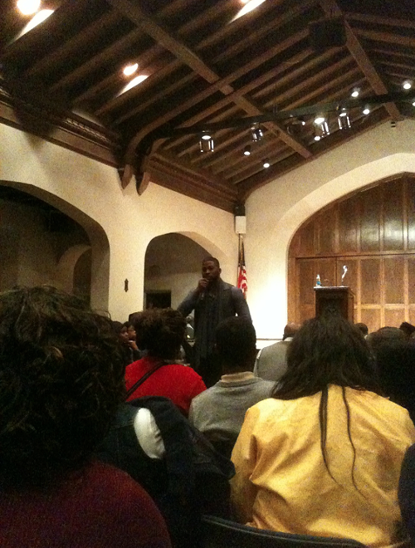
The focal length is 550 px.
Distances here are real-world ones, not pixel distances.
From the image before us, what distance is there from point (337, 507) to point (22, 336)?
970 mm

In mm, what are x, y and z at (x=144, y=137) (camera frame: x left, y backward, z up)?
(763, -6645, 1662)

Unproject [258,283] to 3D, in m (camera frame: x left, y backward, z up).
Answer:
(-0.87, -9.26, -0.16)

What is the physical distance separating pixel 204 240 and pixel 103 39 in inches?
158

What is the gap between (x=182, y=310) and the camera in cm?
409

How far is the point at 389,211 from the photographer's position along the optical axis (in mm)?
9047

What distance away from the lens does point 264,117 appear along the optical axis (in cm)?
639

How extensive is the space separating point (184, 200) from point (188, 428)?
6.88 metres

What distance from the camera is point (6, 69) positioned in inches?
196

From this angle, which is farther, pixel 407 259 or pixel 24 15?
pixel 407 259

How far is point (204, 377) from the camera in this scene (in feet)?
13.0

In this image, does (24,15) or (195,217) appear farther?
(195,217)

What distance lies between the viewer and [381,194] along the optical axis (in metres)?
9.10

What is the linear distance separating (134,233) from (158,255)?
11.5 feet

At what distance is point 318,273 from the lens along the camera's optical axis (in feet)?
30.7

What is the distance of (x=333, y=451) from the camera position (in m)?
1.43

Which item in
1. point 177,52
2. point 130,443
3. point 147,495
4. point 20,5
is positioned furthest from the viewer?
point 177,52

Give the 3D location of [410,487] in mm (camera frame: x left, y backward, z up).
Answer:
(-440, -1184, -463)

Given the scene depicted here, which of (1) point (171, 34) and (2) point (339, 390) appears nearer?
(2) point (339, 390)

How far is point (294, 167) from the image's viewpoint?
8.97 meters

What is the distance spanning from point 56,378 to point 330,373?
39.5 inches

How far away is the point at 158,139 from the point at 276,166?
3.00 meters

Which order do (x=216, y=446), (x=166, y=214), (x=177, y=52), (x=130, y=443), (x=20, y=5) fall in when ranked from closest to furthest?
(x=130, y=443) → (x=216, y=446) → (x=20, y=5) → (x=177, y=52) → (x=166, y=214)
